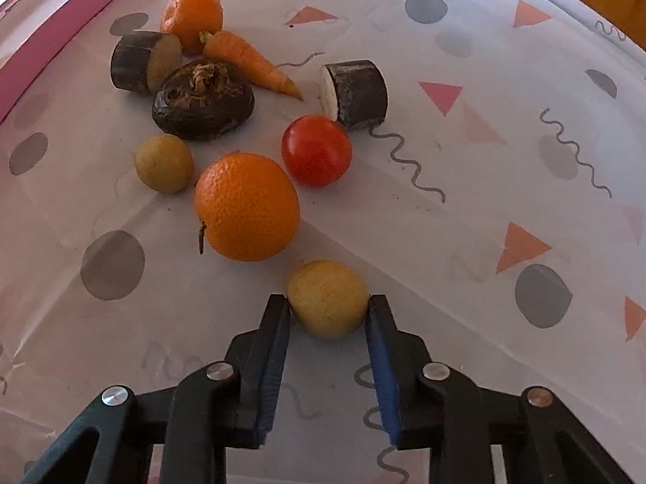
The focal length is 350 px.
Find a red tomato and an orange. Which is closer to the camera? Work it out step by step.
Red tomato: at (316, 149), depth ≈ 13.7 cm
Orange: at (247, 203), depth ≈ 11.1 cm
Compare the depths: 11.1 < 13.7
Closer to the camera: orange
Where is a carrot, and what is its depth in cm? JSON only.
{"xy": [225, 46], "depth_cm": 16.2}
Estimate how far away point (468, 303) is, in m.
0.131
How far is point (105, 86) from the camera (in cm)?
17.2
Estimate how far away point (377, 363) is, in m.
0.092
